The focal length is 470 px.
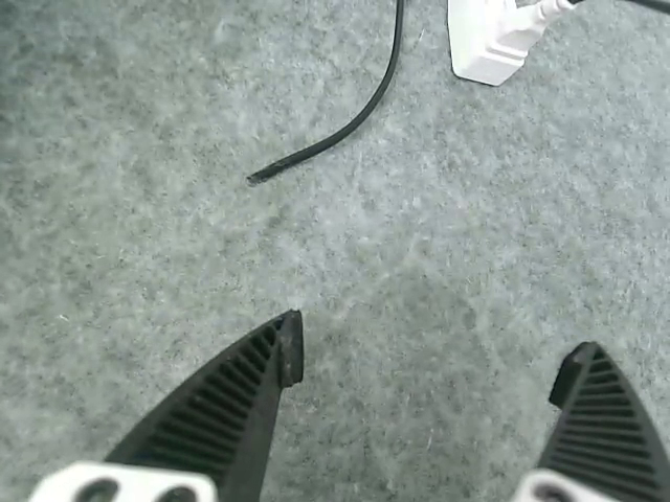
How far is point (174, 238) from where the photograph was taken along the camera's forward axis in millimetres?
156

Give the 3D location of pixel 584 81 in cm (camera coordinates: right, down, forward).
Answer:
(13.8, -9.2, 26.0)

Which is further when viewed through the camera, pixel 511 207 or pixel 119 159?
pixel 511 207

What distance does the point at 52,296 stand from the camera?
5.64 inches

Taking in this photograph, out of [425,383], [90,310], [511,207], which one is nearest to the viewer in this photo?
[90,310]

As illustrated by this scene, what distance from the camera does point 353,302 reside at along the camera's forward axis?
6.75 inches

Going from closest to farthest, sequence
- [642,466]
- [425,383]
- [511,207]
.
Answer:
[642,466] < [425,383] < [511,207]

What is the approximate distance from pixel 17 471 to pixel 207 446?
3.25 inches

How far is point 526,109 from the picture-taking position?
9.26 inches

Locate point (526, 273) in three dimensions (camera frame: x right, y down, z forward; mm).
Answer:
(85, 10, 207)

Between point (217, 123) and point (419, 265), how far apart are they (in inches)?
3.65

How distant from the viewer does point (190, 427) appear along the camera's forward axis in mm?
87

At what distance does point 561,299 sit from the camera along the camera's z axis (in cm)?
21.2

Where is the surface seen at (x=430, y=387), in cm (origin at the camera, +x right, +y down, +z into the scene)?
(3.7, 5.1, 17.5)

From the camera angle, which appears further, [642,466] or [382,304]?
[382,304]

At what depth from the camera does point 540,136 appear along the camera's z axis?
0.768 feet

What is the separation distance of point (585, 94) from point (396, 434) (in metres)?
0.21

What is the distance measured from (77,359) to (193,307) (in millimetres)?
35

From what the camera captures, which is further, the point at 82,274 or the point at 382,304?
the point at 382,304

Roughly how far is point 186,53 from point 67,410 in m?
0.13

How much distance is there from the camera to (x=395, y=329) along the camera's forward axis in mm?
175

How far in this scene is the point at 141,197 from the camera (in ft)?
0.51
